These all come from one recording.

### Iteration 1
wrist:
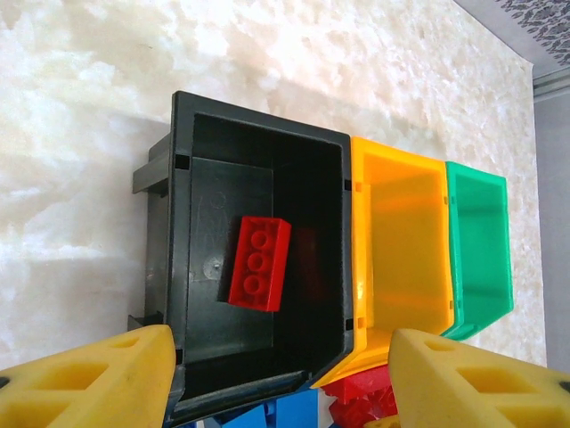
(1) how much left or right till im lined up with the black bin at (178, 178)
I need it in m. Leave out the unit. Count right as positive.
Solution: -0.048

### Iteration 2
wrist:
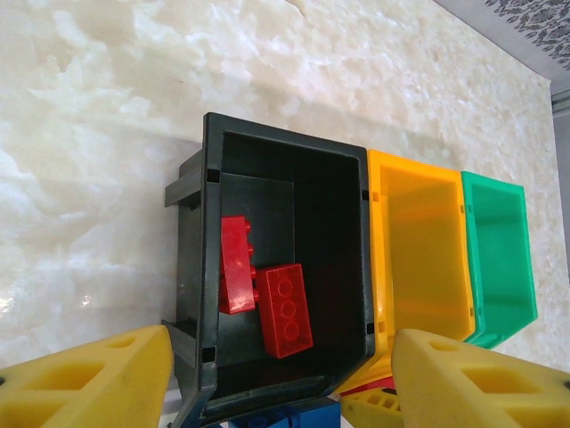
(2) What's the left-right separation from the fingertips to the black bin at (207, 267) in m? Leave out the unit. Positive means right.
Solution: -0.037
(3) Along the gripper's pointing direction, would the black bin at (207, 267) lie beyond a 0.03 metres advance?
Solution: Yes

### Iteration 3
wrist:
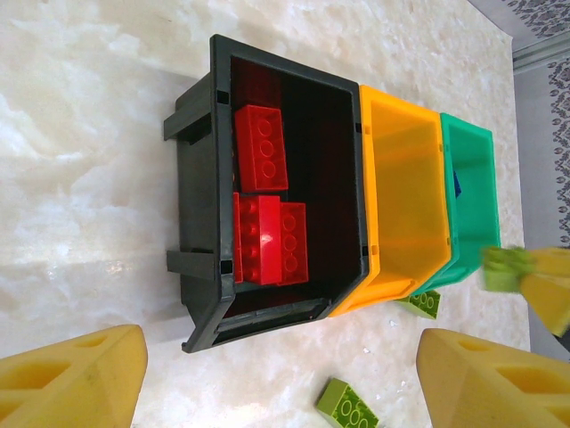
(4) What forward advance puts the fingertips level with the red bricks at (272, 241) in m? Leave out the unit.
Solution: 0.151

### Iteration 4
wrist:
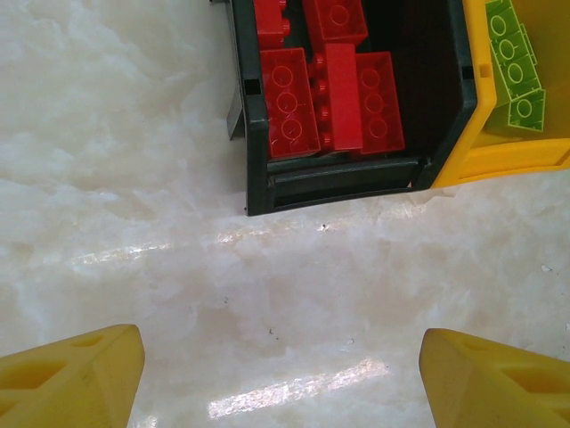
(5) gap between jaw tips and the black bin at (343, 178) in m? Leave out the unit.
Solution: 0.128

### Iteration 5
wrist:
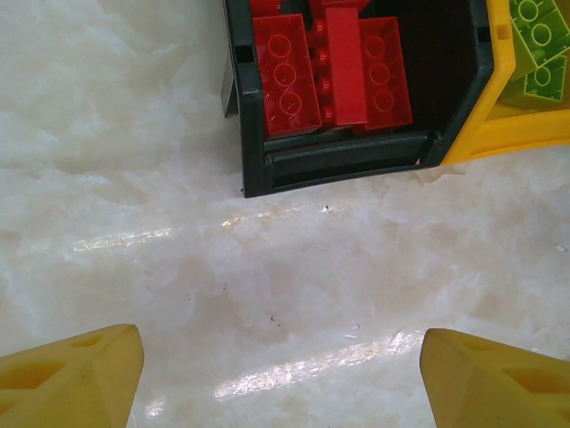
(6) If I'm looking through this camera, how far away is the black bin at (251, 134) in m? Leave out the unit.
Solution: 0.153
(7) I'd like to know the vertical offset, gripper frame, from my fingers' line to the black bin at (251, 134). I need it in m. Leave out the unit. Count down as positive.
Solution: -0.037
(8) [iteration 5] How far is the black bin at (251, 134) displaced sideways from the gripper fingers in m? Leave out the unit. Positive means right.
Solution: -0.013
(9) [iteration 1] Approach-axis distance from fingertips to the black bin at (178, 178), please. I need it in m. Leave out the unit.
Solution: 0.085
